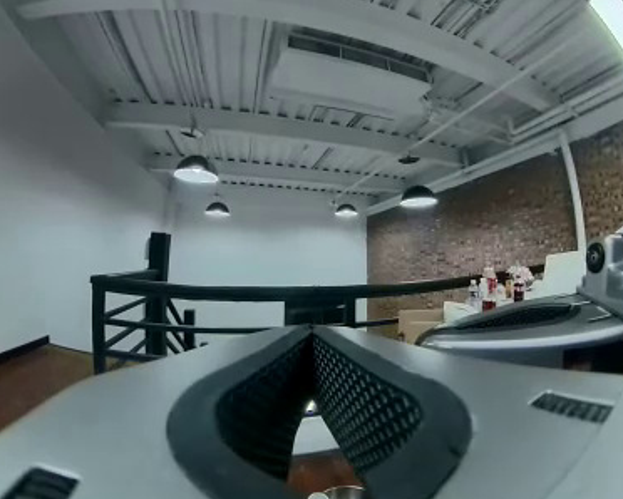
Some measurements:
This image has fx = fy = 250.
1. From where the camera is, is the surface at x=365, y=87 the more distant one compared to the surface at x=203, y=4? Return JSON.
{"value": true}
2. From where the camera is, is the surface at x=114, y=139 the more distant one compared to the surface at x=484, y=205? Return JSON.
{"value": false}
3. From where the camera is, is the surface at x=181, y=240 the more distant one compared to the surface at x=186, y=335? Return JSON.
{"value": true}
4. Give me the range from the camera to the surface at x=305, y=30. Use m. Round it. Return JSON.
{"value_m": 1.6}
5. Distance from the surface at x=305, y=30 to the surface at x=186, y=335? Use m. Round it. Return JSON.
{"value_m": 4.1}
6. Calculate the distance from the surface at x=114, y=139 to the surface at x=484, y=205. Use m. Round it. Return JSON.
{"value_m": 5.8}
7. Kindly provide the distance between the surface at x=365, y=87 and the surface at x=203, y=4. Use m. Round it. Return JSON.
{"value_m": 1.6}
